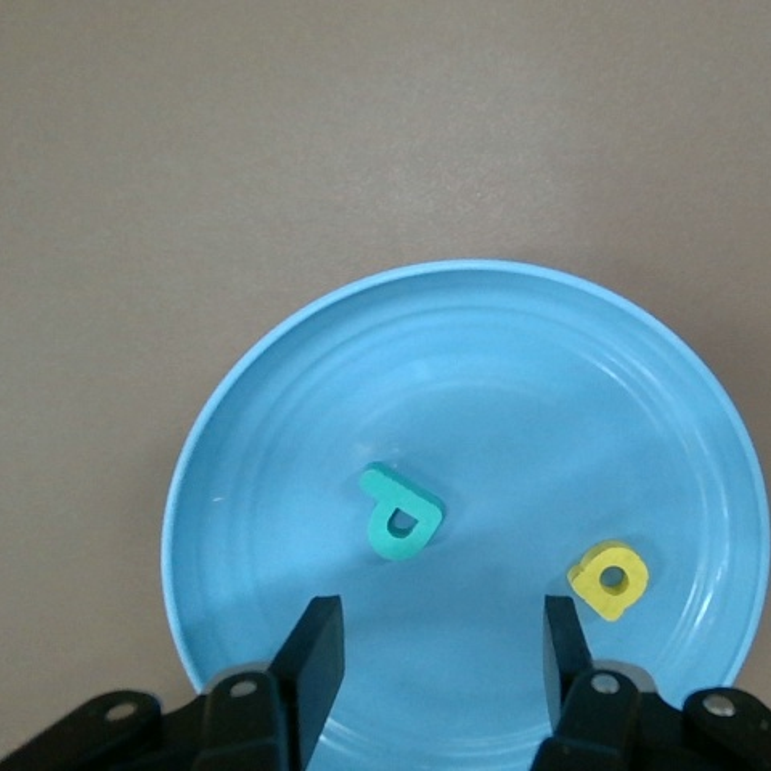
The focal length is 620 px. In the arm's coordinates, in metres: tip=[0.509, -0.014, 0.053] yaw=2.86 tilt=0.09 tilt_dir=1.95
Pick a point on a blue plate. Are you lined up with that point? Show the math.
Blue plate: at (285, 418)
Going straight down, the gripper lands at: (442, 544)
Offset right in the image ≈ -0.051 m
Offset up in the image ≈ 0.047 m
Image right, in the arm's axes = (cos(yaw), sin(yaw)) = (cos(2.86), sin(2.86)) = (-0.961, 0.278)
Image up, in the arm's axes = (-sin(yaw), cos(yaw)) = (-0.278, -0.961)
Move = offset right · image right + offset up · image up = -0.051 · (-0.961, 0.278) + 0.047 · (-0.278, -0.961) = (0.036, -0.059) m
Goal = tip + move = (0.509, -0.014) + (0.036, -0.059) = (0.545, -0.073) m
Length of the move = √(0.036² + (-0.059)²) = 0.069 m
Lined up (within 0.02 m)? 0.069 ≥ 0.02, so no
